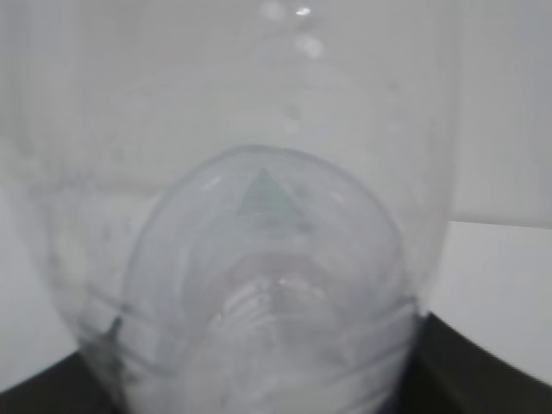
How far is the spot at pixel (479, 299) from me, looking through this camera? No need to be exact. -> The depth is 38 centimetres.
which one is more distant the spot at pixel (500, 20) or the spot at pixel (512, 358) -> The spot at pixel (500, 20) is further away.
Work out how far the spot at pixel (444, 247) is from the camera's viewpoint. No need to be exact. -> About 44 centimetres.
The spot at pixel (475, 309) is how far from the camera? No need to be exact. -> Around 37 centimetres.
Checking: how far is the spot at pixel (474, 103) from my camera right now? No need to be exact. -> Close to 43 centimetres.
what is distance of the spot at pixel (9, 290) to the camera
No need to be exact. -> That's 38 centimetres.
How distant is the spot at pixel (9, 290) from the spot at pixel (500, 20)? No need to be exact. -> The distance is about 51 centimetres.
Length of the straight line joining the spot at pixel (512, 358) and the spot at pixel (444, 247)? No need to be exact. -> Around 13 centimetres, point to point.
